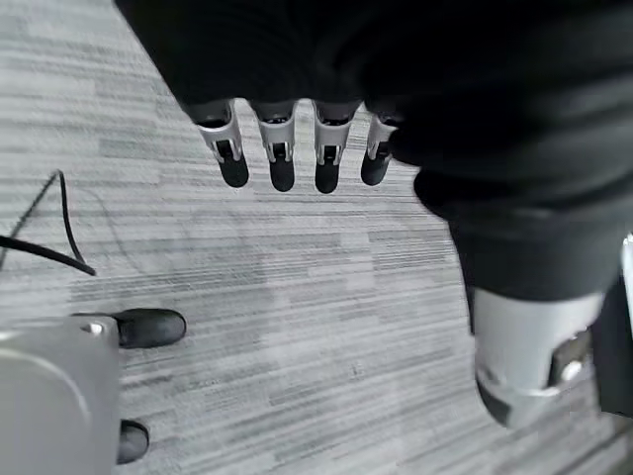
### Which of point (314, 341) and point (167, 262) is at the front, depth-wise? Format: JSON
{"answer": "point (167, 262)"}

### Give me the range from the camera to point (538, 302). (Unit: inches) Format: JSON
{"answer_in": 2.6}

### What's the depth of point (169, 285) in this frame, in inches? Format: JSON
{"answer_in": 22.9}

### For this image, determine the depth of point (358, 423). (Unit: inches) Format: JSON
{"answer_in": 28.7}

